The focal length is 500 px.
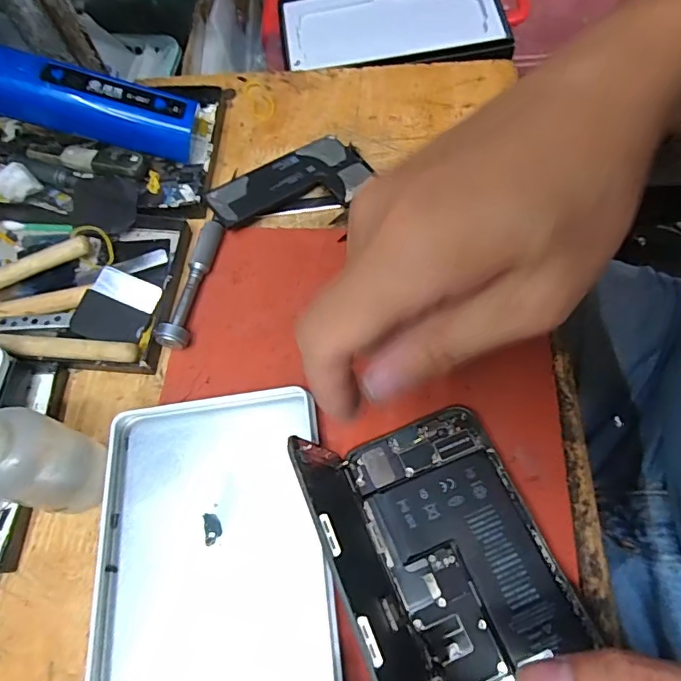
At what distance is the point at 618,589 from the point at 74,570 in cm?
34.5

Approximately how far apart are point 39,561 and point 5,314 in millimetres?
134

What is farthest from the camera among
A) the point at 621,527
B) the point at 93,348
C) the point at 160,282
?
the point at 621,527

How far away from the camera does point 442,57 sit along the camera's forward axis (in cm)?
37.4

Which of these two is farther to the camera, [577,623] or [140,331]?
[140,331]

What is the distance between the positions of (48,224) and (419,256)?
0.278 meters

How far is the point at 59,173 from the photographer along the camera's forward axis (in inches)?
12.63

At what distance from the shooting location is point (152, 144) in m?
0.316

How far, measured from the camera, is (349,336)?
0.155 m

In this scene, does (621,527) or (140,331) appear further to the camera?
(621,527)

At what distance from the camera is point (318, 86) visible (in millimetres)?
362

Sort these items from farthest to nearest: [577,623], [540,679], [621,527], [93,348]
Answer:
[621,527] → [93,348] → [577,623] → [540,679]

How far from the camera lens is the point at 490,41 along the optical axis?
14.83 inches

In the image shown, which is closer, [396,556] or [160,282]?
[396,556]

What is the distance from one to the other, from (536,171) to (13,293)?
28.8cm

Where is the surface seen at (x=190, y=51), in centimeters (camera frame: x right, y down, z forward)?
(-15.4, -29.6, 51.5)

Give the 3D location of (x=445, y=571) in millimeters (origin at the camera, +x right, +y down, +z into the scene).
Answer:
(46, 101, 220)

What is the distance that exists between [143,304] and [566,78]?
231 mm

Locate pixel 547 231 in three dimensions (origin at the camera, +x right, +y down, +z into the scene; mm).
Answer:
(59, -31, 144)

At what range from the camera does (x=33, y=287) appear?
11.67 inches

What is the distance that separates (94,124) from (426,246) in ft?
0.863

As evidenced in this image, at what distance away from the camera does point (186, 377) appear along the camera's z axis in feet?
0.893

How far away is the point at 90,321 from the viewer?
278mm
